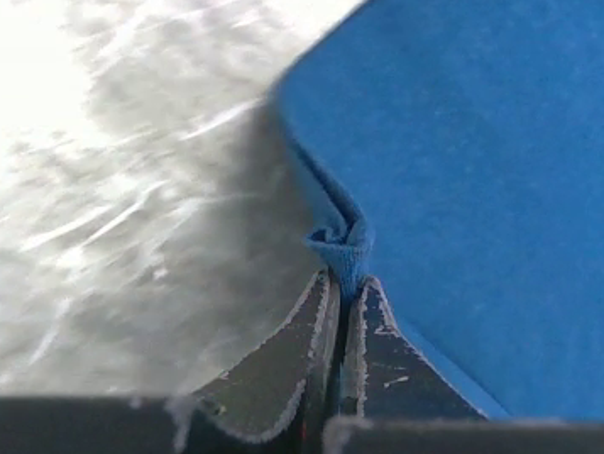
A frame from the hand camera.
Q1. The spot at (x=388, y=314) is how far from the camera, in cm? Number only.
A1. 12

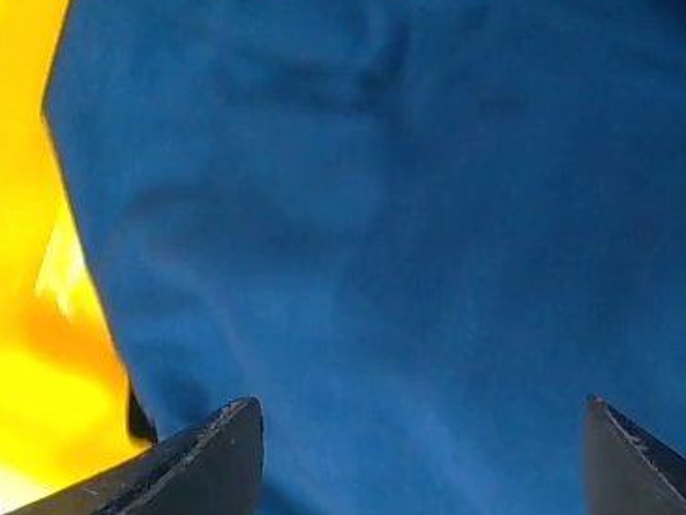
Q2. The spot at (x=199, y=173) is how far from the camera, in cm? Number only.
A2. 22

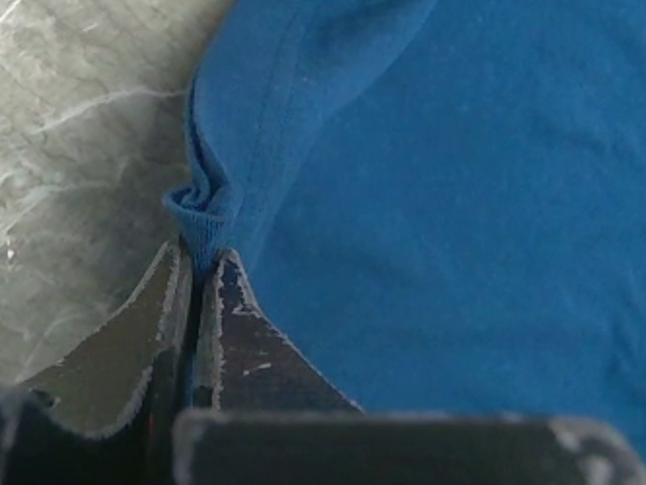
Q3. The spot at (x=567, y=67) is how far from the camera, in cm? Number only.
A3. 39

